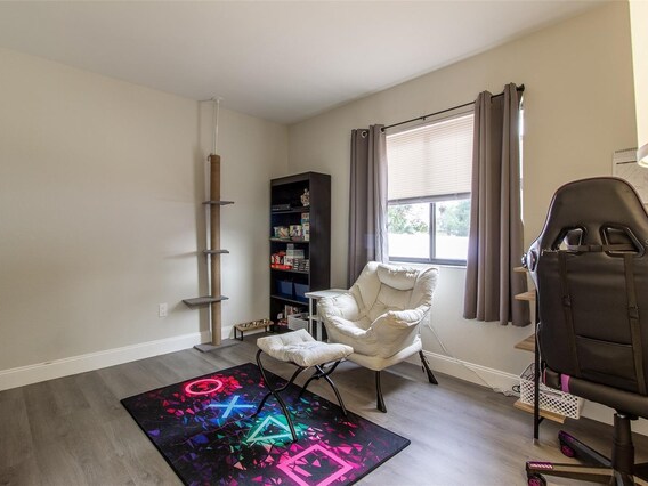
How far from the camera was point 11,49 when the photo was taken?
8.49ft

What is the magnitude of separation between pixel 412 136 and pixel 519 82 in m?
0.91

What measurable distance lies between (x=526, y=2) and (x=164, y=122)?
3.10m

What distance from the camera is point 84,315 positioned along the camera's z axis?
292 centimetres

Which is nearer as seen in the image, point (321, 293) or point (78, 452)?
point (78, 452)

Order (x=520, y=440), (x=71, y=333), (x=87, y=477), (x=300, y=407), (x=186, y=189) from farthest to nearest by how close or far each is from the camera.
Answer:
(x=186, y=189), (x=71, y=333), (x=300, y=407), (x=520, y=440), (x=87, y=477)

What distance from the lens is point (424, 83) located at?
9.88ft

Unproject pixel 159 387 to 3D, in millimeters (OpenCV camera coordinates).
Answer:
(-1252, 1096, 2595)

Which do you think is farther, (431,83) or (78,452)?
(431,83)

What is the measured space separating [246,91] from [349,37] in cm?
133

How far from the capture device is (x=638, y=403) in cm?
117

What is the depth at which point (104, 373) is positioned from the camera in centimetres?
286

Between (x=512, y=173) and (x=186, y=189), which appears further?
(x=186, y=189)

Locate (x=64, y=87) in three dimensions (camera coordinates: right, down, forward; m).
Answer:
(-2.15, -1.29, 2.82)

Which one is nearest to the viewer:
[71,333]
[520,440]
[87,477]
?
[87,477]

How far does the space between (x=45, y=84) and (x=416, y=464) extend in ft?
12.3

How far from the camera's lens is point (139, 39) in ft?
8.07

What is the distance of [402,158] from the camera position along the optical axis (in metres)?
3.21

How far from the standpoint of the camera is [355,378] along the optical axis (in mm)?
2776

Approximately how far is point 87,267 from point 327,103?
2782mm

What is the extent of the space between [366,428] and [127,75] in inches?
134

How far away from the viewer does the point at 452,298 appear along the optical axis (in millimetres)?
2851

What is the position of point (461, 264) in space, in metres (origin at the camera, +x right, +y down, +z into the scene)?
(1.12, 0.17, 2.81)
